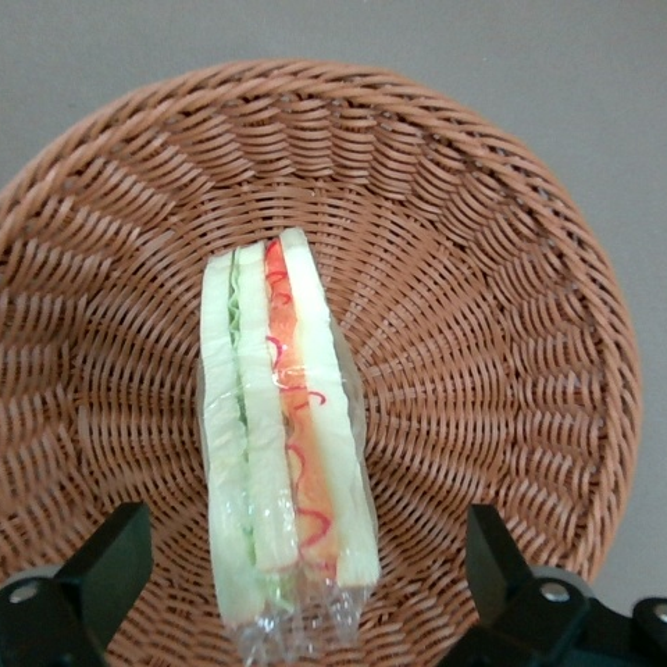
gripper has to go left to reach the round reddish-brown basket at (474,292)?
No.
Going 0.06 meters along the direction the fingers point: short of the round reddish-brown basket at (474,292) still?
Yes.
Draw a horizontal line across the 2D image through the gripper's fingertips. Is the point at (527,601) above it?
No.
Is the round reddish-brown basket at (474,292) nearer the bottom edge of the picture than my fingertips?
No.
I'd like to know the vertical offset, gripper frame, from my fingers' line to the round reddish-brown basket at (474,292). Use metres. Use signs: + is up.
0.058
